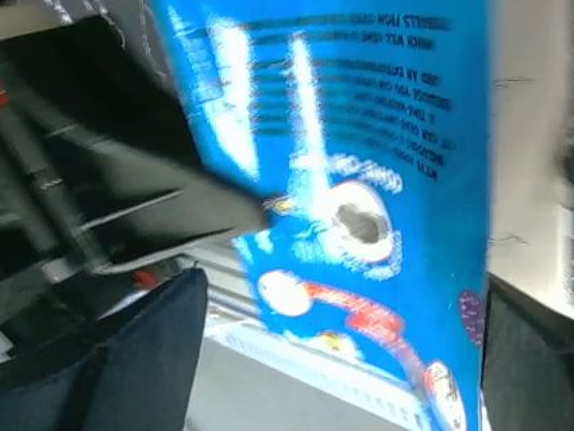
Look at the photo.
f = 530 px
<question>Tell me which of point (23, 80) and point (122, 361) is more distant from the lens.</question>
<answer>Point (23, 80)</answer>
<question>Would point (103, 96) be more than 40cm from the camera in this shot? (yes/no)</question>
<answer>No</answer>
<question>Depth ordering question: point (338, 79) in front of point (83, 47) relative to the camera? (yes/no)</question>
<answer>Yes</answer>
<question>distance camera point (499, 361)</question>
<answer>Approximately 11.5cm</answer>
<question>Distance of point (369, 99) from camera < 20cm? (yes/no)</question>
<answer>Yes</answer>
